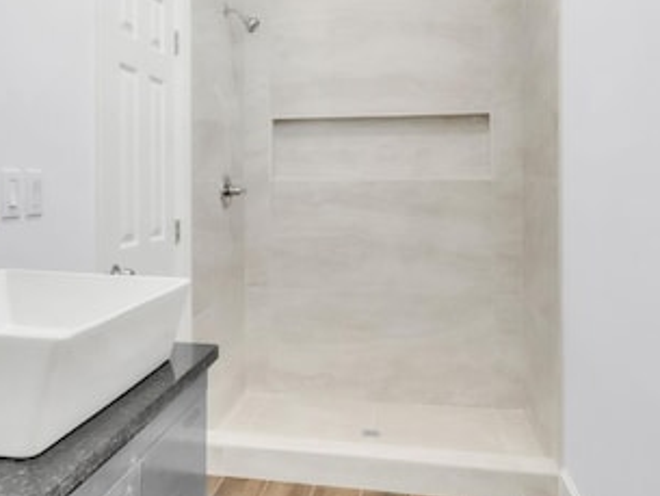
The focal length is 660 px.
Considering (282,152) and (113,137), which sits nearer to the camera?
(113,137)

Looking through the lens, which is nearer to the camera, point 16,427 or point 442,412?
point 16,427

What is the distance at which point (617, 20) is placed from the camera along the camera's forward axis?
5.82 ft

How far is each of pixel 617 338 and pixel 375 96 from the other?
1836 millimetres

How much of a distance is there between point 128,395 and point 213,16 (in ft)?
7.31

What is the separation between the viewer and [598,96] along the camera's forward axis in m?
1.96

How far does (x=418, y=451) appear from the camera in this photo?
272 centimetres

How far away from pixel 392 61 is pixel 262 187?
0.91 meters

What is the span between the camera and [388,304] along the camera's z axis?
340cm

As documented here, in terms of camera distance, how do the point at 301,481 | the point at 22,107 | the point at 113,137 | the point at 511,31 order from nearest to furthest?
the point at 22,107, the point at 113,137, the point at 301,481, the point at 511,31

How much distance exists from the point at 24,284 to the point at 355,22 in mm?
2455

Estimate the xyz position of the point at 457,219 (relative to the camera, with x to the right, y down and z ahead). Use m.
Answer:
(0.62, -0.15, 3.32)

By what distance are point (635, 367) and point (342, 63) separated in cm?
211

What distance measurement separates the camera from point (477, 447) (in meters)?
2.81

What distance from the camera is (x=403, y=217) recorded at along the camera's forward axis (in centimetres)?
336

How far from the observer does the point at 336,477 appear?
8.75 ft

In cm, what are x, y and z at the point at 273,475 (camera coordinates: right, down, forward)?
(-23, 90, 272)

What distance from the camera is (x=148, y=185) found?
7.35 ft

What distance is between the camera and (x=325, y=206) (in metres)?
3.39

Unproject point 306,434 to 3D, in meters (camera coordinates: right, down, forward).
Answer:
(-0.11, 0.78, 2.91)

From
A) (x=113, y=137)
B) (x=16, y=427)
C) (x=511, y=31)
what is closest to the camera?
(x=16, y=427)

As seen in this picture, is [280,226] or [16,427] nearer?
[16,427]

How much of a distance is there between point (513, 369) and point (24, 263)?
2470mm
